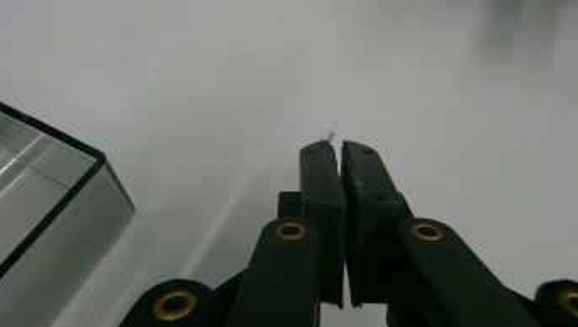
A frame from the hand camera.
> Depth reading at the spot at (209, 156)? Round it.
0.15 m
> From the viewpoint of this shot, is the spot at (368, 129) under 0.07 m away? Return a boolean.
False
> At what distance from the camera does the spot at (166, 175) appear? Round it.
0.15 m
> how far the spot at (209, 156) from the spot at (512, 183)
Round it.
0.13 m
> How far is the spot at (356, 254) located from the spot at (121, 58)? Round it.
0.15 m
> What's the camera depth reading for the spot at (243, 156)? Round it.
0.15 m
